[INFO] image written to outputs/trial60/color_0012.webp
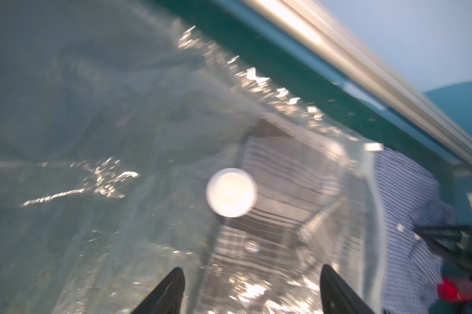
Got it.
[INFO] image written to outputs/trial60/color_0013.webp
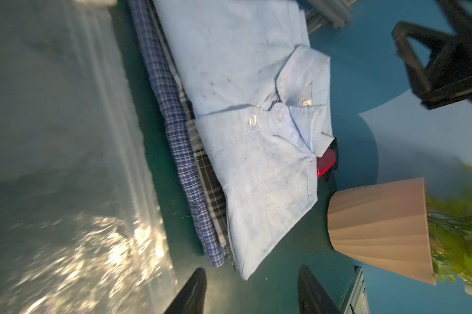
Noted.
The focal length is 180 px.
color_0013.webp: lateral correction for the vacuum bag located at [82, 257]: 12.9 cm to the left
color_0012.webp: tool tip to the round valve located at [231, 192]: 12.8 cm
